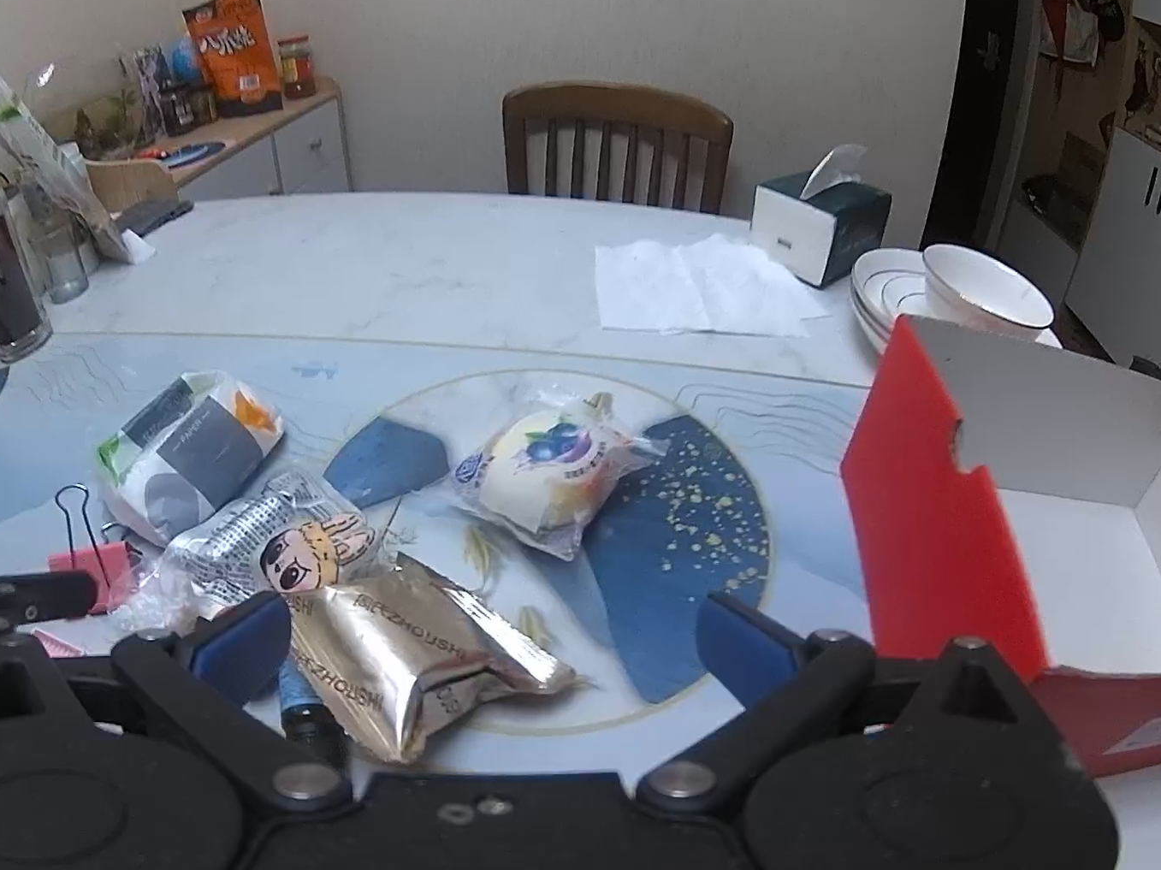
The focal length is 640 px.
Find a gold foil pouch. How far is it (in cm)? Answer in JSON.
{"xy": [417, 652], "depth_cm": 22.0}
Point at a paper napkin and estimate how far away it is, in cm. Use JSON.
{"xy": [700, 284], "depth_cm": 50.9}
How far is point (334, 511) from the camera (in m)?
0.332
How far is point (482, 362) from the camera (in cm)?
43.8
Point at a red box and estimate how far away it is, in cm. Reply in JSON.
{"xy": [939, 515], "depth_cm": 21.9}
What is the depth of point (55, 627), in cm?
27.4
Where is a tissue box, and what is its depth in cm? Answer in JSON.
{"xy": [824, 216], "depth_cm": 47.3}
